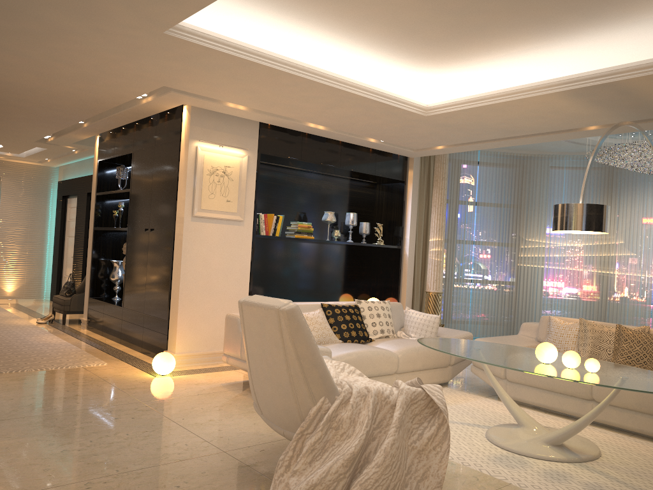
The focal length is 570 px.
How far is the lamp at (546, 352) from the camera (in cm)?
386.1
